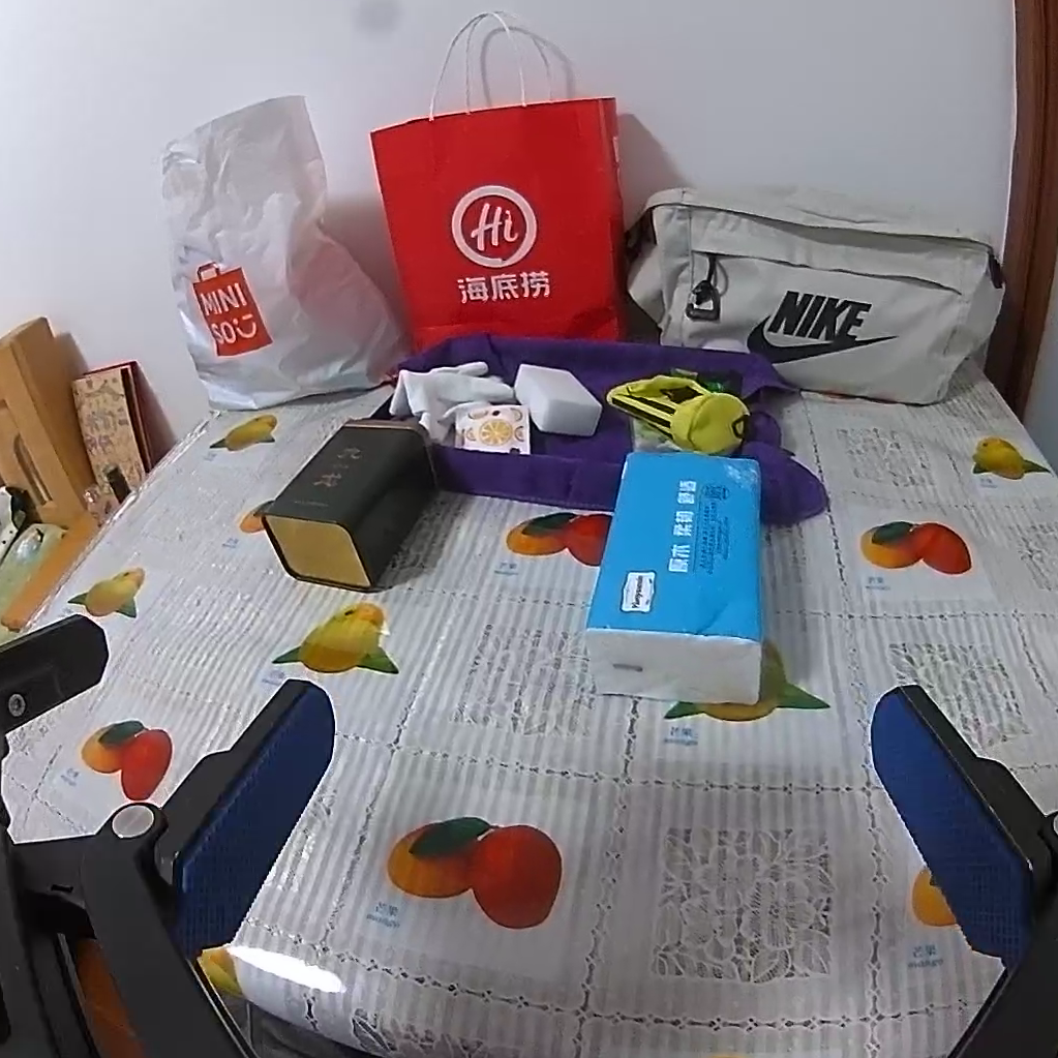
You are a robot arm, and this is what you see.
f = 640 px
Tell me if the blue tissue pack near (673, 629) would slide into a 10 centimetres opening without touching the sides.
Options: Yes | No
Yes
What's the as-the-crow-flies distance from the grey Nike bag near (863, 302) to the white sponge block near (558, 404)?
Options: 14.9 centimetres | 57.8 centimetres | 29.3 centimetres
29.3 centimetres
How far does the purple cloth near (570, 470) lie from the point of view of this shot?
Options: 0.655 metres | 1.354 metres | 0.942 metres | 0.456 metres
0.456 metres
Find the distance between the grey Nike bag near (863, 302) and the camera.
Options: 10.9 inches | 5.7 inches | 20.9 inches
20.9 inches
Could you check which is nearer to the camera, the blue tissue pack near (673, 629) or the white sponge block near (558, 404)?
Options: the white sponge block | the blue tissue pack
the blue tissue pack
